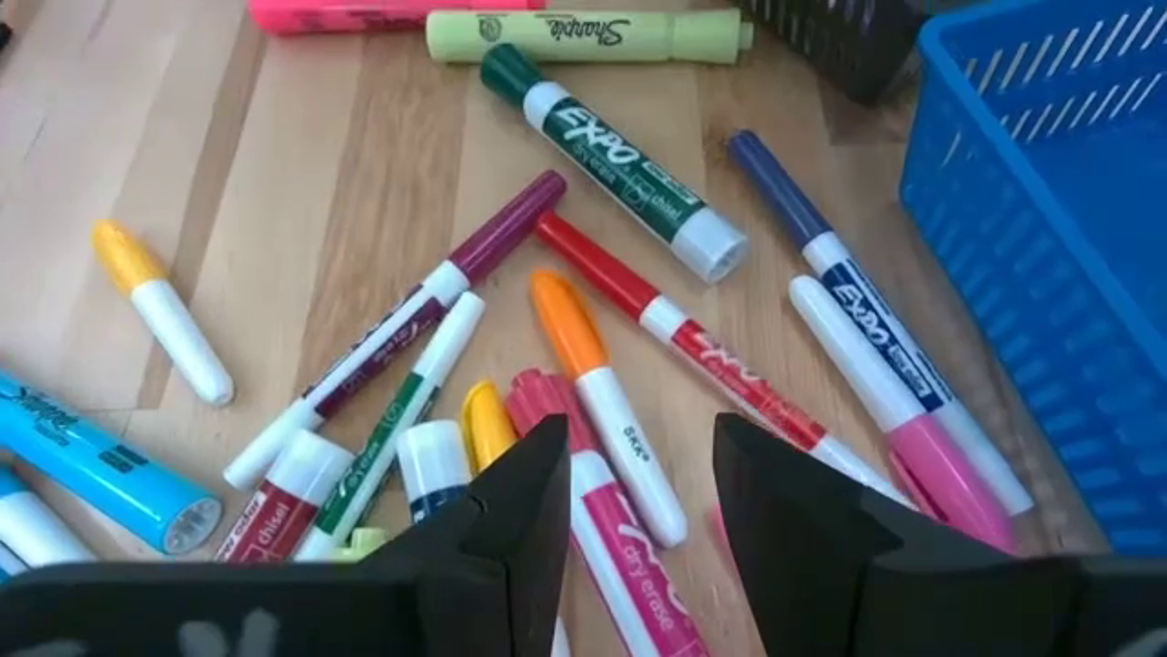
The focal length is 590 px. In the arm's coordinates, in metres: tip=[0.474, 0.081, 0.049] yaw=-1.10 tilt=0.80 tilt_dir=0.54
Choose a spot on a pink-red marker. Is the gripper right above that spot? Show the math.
Pink-red marker: pixel (626, 289)
Where the gripper would land: (642, 487)
Offset right in the image ≈ -0.002 m
Offset up in the image ≈ 0.057 m
Image right, in the arm's axes = (cos(yaw), sin(yaw)) = (cos(-1.10), sin(-1.10)) = (0.454, -0.891)
Image up, in the arm's axes = (-sin(yaw), cos(yaw)) = (0.891, 0.454)
Move = offset right × image right + offset up × image up = -0.002 × (0.454, -0.891) + 0.057 × (0.891, 0.454) = (0.050, 0.028) m
New position = tip + move = (0.474, 0.081) + (0.050, 0.028) = (0.524, 0.109) m
Length of the move = √(0.050² + 0.028²) = 0.057 m
Lined up (within 0.02 m)? 0.057 ≥ 0.02, so no
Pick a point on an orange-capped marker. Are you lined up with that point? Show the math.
Orange-capped marker: pixel (566, 316)
Where the gripper would land: (642, 487)
Offset right in the image ≈ -0.020 m
Offset up in the image ≈ 0.048 m
Image right, in the arm's axes = (cos(yaw), sin(yaw)) = (cos(-1.10), sin(-1.10)) = (0.454, -0.891)
Image up, in the arm's axes = (-sin(yaw), cos(yaw)) = (0.891, 0.454)
Move = offset right × image right + offset up × image up = -0.020 × (0.454, -0.891) + 0.048 × (0.891, 0.454) = (0.034, 0.040) m
New position = tip + move = (0.474, 0.081) + (0.034, 0.040) = (0.508, 0.121) m
Length of the move = √(0.034² + 0.040²) = 0.052 m
Lined up (within 0.02 m)? 0.052 ≥ 0.02, so no
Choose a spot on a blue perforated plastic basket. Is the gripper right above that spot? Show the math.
Blue perforated plastic basket: pixel (1071, 61)
Where the gripper would land: (642, 487)
Offset right in the image ≈ 0.124 m
Offset up in the image ≈ 0.110 m
Image right, in the arm's axes = (cos(yaw), sin(yaw)) = (cos(-1.10), sin(-1.10)) = (0.454, -0.891)
Image up, in the arm's axes = (-sin(yaw), cos(yaw)) = (0.891, 0.454)
Move = offset right × image right + offset up × image up = 0.124 × (0.454, -0.891) + 0.110 × (0.891, 0.454) = (0.154, -0.061) m
New position = tip + move = (0.474, 0.081) + (0.154, -0.061) = (0.628, 0.020) m
Length of the move = √(0.154² + (-0.061)²) = 0.166 m
Lined up (within 0.02 m)? 0.166 ≥ 0.02, so no
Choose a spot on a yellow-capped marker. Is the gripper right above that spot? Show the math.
Yellow-capped marker: pixel (135, 271)
Where the gripper would land: (642, 487)
Offset right in the image ≈ -0.165 m
Offset up in the image ≈ 0.072 m
Image right, in the arm's axes = (cos(yaw), sin(yaw)) = (cos(-1.10), sin(-1.10)) = (0.454, -0.891)
Image up, in the arm's axes = (-sin(yaw), cos(yaw)) = (0.891, 0.454)
Move = offset right × image right + offset up × image up = -0.165 × (0.454, -0.891) + 0.072 × (0.891, 0.454) = (-0.011, 0.180) m
New position = tip + move = (0.474, 0.081) + (-0.011, 0.180) = (0.463, 0.261) m
Length of the move = √((-0.011)² + 0.180²) = 0.180 m
Lined up (within 0.02 m)? 0.180 ≥ 0.02, so no
